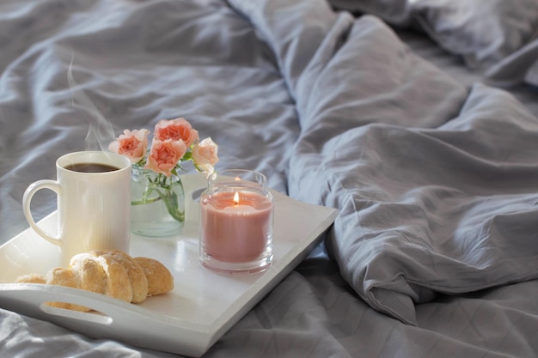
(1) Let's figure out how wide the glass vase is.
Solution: Roughly 2.3in.
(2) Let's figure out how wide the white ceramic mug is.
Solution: Roughly 4.5in.
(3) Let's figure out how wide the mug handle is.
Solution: Roughly 1.4in.
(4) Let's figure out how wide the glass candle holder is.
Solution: Roughly 2.8in.
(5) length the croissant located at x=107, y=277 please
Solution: around 5.5in
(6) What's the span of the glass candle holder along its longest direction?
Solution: Around 4.0in, longest side.
